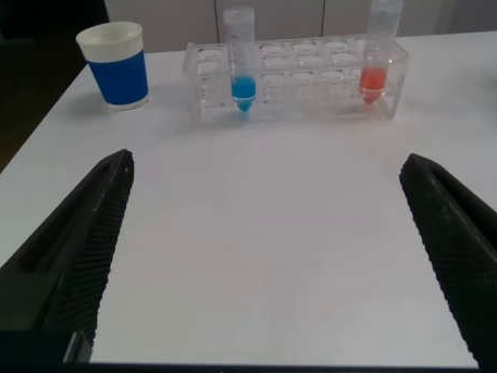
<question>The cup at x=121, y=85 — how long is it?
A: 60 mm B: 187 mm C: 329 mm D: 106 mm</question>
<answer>D: 106 mm</answer>
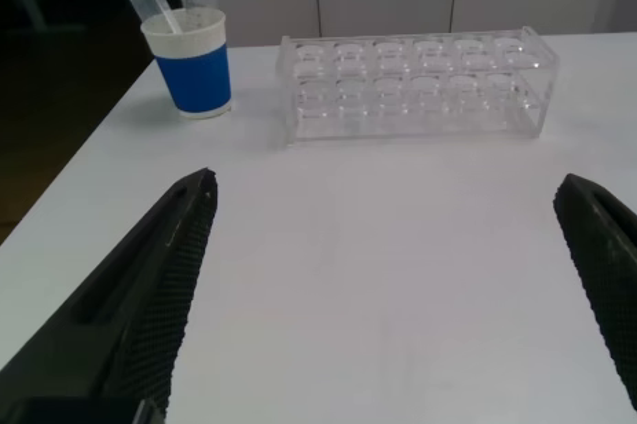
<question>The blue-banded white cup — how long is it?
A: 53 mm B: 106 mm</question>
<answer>B: 106 mm</answer>
